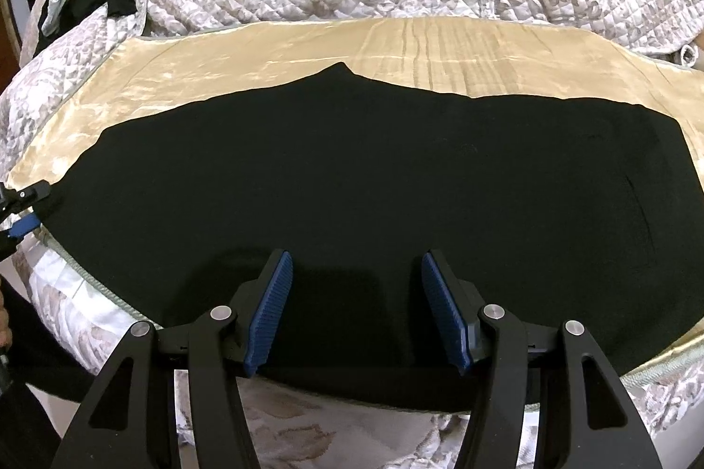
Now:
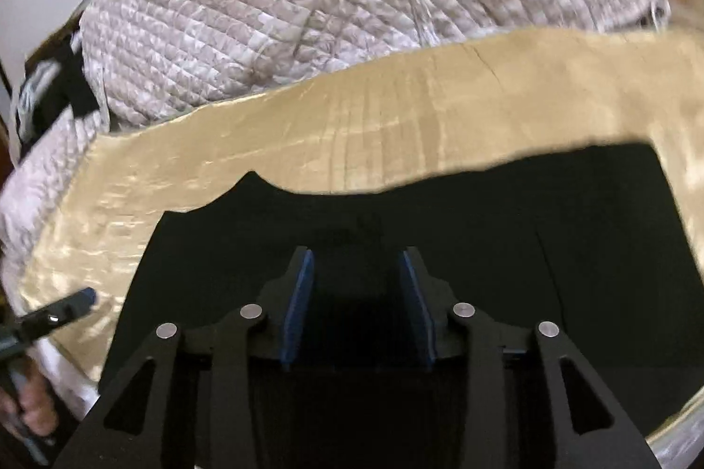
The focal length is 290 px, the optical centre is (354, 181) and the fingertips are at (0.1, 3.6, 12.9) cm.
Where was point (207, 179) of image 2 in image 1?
[271, 74]
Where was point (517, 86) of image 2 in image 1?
[569, 64]
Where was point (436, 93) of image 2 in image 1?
[505, 50]
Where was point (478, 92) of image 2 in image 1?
[540, 59]
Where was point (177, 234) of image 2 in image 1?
[244, 105]
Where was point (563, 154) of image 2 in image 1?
[617, 102]
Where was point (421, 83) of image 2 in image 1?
[491, 40]
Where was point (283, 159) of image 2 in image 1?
[364, 66]
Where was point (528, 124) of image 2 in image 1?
[582, 89]
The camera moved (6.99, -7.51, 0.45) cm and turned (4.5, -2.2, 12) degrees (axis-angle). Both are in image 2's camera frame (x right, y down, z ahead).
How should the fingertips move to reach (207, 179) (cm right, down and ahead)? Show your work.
Same point in image 1: (271, 74)
Lens distortion: too large to triangulate
Depth by eye ≈ 30.6 cm
Right of the camera ≈ -17.0 cm
Down from the camera ≈ -0.3 cm
Offset = (right, down, depth) − fingertips = (-17.0, -0.3, 30.6) − (0.1, 3.6, 12.9) = (-17.1, -3.9, 17.7) cm
If I closed now, would that point be between the fingertips? no
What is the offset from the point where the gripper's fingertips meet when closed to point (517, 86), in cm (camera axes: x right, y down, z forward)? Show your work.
Same point in image 1: (569, 64)
Lens distortion: too large to triangulate
Depth by eye ≈ 24.9 cm
Right of the camera ≈ 16.6 cm
Down from the camera ≈ -9.7 cm
Offset = (right, down, depth) − fingertips = (16.6, -9.7, 24.9) − (0.1, 3.6, 12.9) = (16.5, -13.3, 12.0) cm
If I closed now, would that point be between the fingertips? no
